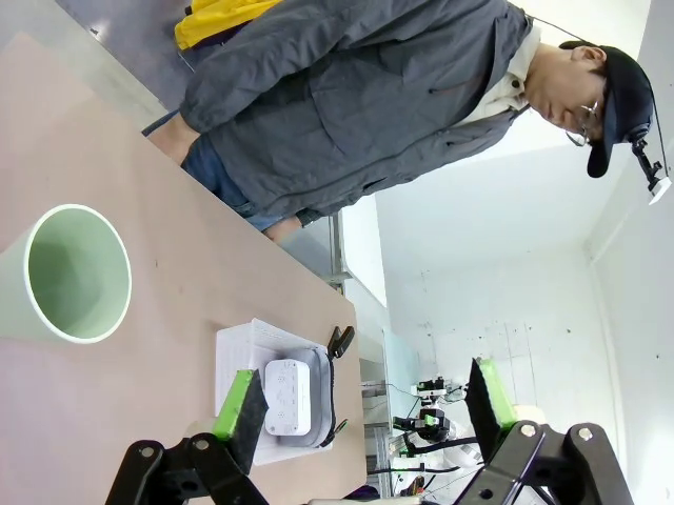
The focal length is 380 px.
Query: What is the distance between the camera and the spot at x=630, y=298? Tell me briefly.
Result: About 8.0 ft from the camera.
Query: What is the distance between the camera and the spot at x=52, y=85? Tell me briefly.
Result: About 1.1 ft from the camera.
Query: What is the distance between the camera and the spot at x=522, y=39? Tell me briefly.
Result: About 1.7 ft from the camera.
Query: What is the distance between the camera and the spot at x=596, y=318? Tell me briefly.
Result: About 9.4 ft from the camera.
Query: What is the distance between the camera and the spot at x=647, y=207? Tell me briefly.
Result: About 7.0 ft from the camera.
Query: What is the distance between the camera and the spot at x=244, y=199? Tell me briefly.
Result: About 2.5 ft from the camera.
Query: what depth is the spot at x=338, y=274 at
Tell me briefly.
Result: Somewhere near 4.8 ft.
